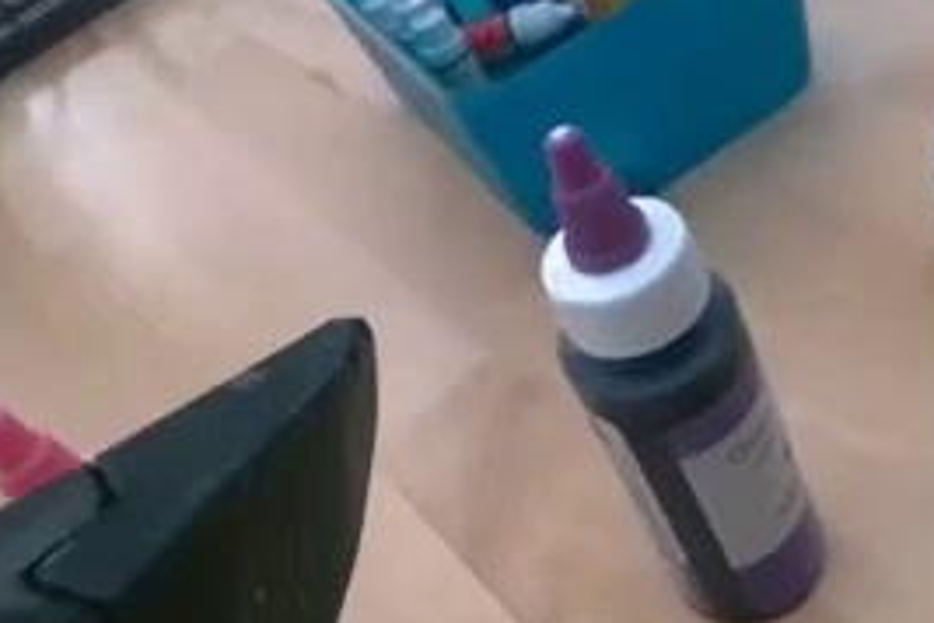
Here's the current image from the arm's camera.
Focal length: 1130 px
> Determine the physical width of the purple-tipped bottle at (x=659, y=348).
That'd be about 3.2 centimetres.
